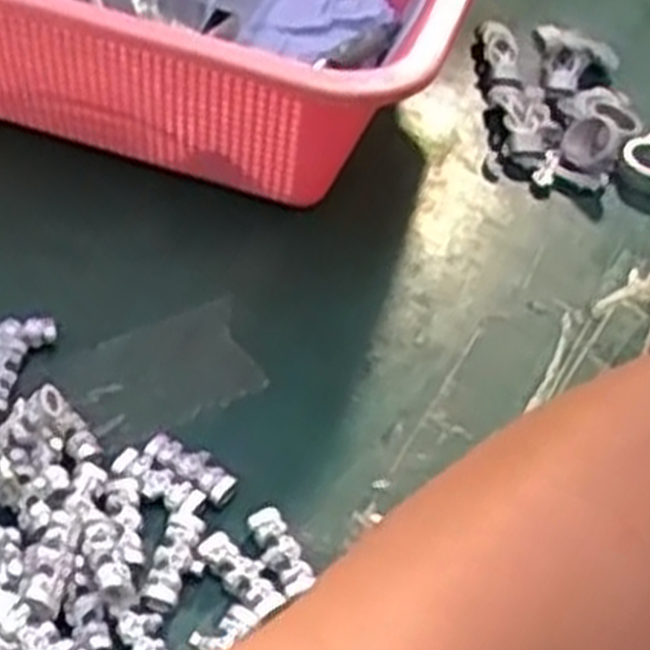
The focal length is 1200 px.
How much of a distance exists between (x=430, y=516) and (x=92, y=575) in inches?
3.77

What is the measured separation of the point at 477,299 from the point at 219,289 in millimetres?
95

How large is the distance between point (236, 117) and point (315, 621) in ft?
0.681

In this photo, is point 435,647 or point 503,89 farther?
point 503,89

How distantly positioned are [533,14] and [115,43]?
0.297 metres

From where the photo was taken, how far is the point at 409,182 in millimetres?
491

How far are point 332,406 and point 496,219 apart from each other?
12.7 cm

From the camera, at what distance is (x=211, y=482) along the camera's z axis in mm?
361

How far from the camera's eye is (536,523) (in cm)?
28.9

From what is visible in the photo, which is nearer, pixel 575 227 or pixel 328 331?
pixel 328 331

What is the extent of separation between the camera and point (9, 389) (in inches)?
14.67

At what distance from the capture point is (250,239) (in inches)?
18.01

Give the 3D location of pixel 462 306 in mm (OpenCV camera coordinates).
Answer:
(50, -7, 446)

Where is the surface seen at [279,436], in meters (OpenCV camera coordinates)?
(-0.015, 0.036, 0.385)

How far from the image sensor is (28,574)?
31.9 cm

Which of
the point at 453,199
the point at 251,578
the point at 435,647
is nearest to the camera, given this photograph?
the point at 435,647

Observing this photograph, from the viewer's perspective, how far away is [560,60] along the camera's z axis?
54.3cm

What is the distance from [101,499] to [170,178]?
0.158 m

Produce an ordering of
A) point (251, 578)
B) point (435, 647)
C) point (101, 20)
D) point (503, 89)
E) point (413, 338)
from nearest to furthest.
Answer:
point (435, 647), point (251, 578), point (101, 20), point (413, 338), point (503, 89)

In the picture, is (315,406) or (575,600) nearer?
(575,600)

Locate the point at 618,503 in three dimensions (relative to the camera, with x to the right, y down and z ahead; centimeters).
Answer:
(7.0, 4.3, 29.6)

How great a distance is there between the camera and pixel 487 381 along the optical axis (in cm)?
42.3

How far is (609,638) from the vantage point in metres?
0.280
